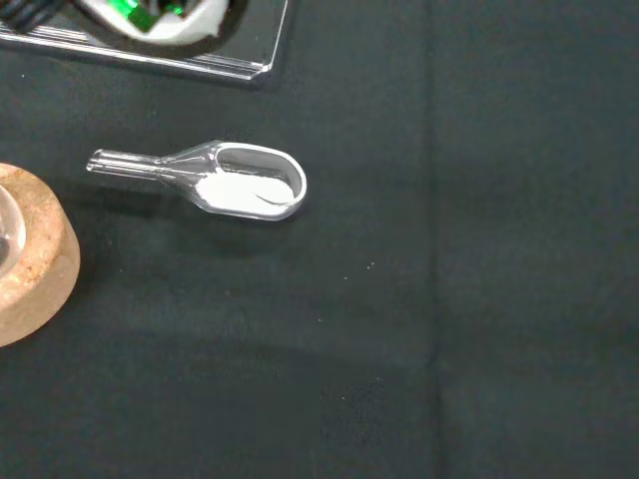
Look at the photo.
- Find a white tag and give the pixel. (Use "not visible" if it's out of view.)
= not visible
- Locate the weighing funnel and estimate the distance from the camera (centimetres). (Use "not visible" if it's out of view.)
= (x=240, y=182), 30.1 centimetres
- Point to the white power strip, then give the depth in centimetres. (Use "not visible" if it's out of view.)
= not visible
